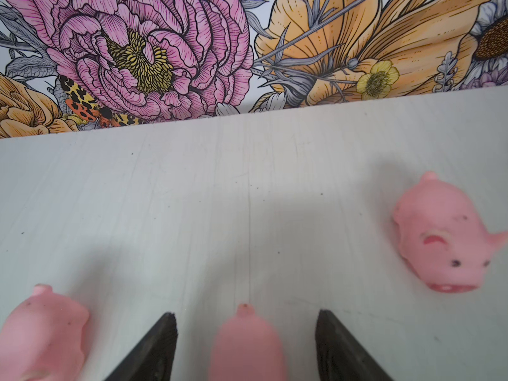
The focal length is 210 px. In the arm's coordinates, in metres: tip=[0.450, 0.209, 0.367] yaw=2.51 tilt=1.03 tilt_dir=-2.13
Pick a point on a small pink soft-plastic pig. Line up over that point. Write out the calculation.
Small pink soft-plastic pig: pixel (448, 246)
Spot straight below the gripper: (247, 325)
Offset right in the image ~ 0.086 m
Offset up in the image ~ 0.023 m
Image right, in the arm's axes = (cos(yaw), sin(yaw)) = (cos(2.51), sin(2.51)) = (-0.807, 0.590)
Image up, in the arm's axes = (-sin(yaw), cos(yaw)) = (-0.590, -0.807)
Move = offset right * image right + offset up * image up = 0.086 * (-0.807, 0.590) + 0.023 * (-0.590, -0.807) = (-0.083, 0.032) m
New position = tip + move = (0.450, 0.209) + (-0.083, 0.032) = (0.367, 0.241) m
Distance to move = sqrt((-0.083)**2 + 0.032**2) = 0.089 m
Lined up before the move (within 0.02 m)? 0.089 >= 0.02, so no
